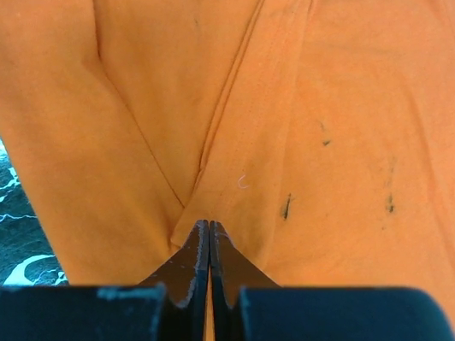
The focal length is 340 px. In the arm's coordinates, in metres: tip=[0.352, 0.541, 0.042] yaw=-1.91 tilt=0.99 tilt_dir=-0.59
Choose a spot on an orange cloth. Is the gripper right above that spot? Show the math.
Orange cloth: at (160, 104)
Spot straight below the gripper: (194, 227)
Offset right in the picture ≈ -0.018 m
Offset up in the picture ≈ 0.059 m
Picture right, in the arm's axes = (cos(yaw), sin(yaw)) = (cos(-1.91), sin(-1.91)) = (-0.333, -0.943)
Picture up, in the arm's axes = (-sin(yaw), cos(yaw)) = (0.943, -0.333)
Move = offset right × picture right + offset up × picture up = -0.018 × (-0.333, -0.943) + 0.059 × (0.943, -0.333) = (0.062, -0.003) m
Goal = tip + move = (0.352, 0.541) + (0.062, -0.003) = (0.414, 0.538) m
Length of the move = √(0.062² + (-0.003)²) = 0.062 m
Lined up (within 0.02 m)? 0.062 ≥ 0.02, so no
